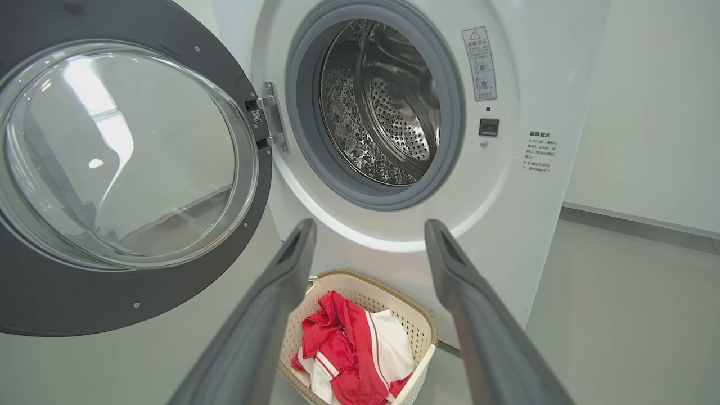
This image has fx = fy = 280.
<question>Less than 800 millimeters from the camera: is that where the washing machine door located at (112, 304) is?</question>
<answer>yes</answer>
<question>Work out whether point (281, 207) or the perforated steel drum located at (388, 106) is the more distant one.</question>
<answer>point (281, 207)</answer>
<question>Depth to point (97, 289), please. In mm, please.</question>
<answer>347 millimeters</answer>
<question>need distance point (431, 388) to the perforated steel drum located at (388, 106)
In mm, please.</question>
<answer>530 millimeters</answer>
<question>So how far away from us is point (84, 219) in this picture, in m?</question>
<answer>0.36 meters</answer>
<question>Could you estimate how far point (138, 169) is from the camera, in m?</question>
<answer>0.41 meters</answer>
